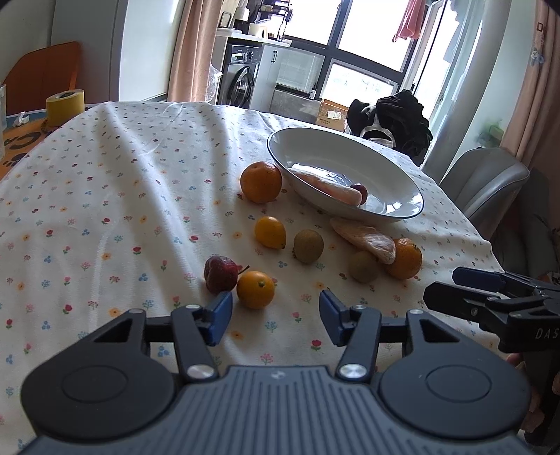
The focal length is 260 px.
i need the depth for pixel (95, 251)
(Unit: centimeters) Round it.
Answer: 17 cm
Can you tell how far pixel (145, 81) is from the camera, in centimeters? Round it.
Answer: 82 cm
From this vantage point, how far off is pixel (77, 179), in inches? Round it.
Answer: 8 in
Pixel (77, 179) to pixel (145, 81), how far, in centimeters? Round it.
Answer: 89 cm
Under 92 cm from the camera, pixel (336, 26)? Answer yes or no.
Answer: no
